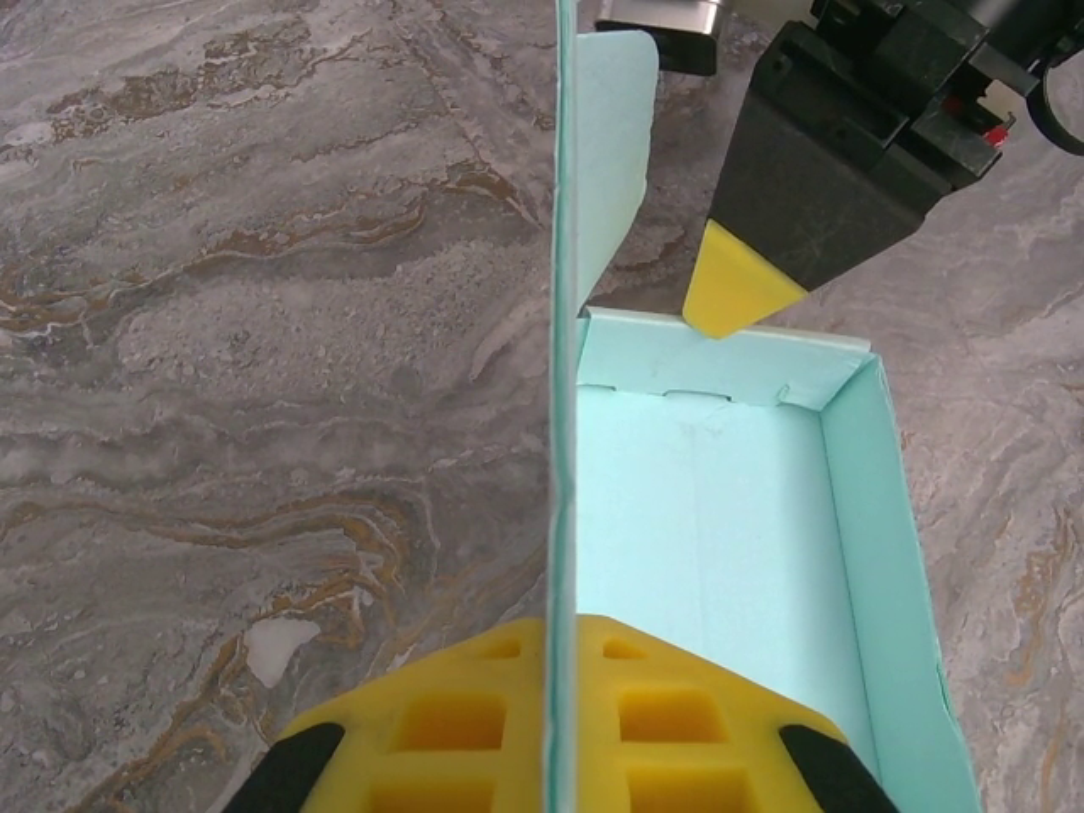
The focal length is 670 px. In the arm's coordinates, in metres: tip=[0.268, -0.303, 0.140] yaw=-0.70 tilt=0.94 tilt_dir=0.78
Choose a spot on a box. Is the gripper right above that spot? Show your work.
Box: pixel (732, 507)
Spot straight below the gripper: (509, 710)
Error right in the image: about 0.075 m
Error up in the image: about 0.066 m
Image right, in the arm's axes = (cos(yaw), sin(yaw)) = (cos(-0.70), sin(-0.70)) = (0.765, -0.644)
Image up, in the arm's axes = (-sin(yaw), cos(yaw)) = (0.644, 0.765)
Move = error right * image right + error up * image up = 0.075 * (0.765, -0.644) + 0.066 * (0.644, 0.765) = (0.100, 0.002) m
Target = tip + move = (0.268, -0.303) + (0.100, 0.002) = (0.368, -0.301) m
Length of the move = sqrt(0.100^2 + 0.002^2) = 0.100 m
Lined up (within 0.02 m)? 0.100 >= 0.02, so no
